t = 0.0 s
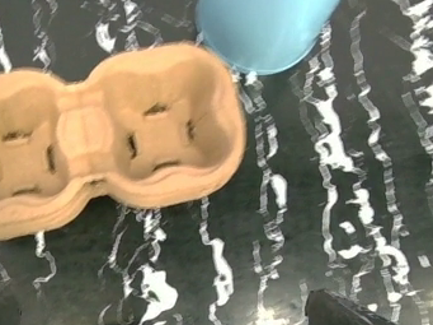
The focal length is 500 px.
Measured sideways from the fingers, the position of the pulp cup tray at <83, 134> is 60 mm to the left.
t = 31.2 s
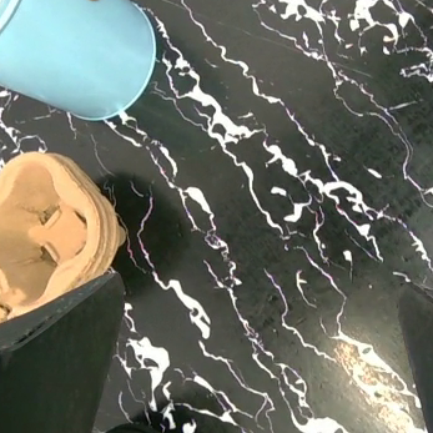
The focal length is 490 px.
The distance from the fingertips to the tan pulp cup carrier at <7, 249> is 294 mm.
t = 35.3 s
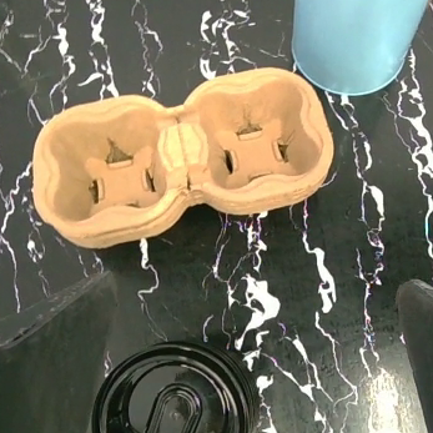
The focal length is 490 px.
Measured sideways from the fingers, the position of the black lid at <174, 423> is 53 mm to the left.
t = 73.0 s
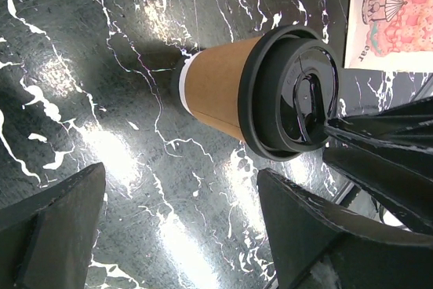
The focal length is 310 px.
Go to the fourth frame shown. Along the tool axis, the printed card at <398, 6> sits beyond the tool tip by 245 mm.
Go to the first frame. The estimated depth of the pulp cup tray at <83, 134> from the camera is 333 mm.
